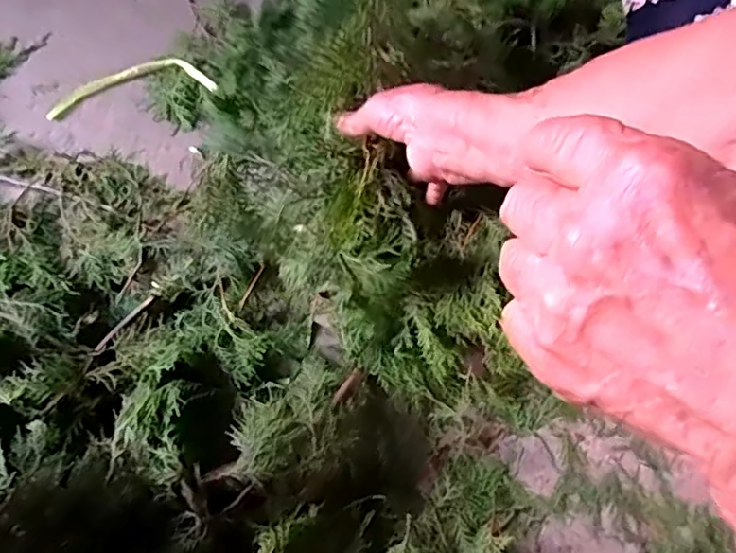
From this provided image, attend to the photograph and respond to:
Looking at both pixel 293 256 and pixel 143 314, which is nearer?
pixel 293 256

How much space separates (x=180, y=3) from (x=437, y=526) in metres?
0.687

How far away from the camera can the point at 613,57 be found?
0.976 feet

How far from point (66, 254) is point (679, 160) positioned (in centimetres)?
65.1

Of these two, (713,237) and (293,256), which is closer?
(713,237)

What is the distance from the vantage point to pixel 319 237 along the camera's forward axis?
536mm

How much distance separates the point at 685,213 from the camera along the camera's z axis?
141 mm

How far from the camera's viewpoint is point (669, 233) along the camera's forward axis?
14.1 cm

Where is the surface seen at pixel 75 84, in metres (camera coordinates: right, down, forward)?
(-0.365, -0.239, 0.746)

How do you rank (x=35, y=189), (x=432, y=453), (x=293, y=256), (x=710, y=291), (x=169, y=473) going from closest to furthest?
(x=710, y=291) → (x=169, y=473) → (x=293, y=256) → (x=432, y=453) → (x=35, y=189)

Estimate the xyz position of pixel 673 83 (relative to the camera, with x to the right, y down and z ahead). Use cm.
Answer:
(13.8, -8.7, 27.0)

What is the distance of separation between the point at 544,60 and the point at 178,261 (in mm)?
445

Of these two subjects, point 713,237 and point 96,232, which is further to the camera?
point 96,232

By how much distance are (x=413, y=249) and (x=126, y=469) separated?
301 mm

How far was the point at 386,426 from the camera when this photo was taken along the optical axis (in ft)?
2.065

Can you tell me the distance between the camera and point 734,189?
0.142m

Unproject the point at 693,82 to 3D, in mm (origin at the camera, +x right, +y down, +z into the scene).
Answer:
(143, -85, 262)

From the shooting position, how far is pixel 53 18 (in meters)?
0.776

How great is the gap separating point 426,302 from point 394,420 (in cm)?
15.1

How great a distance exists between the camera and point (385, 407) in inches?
24.46

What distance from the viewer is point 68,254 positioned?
0.653 metres

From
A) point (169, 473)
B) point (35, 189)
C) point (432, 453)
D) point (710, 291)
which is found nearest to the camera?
point (710, 291)

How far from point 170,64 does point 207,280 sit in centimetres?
29.1
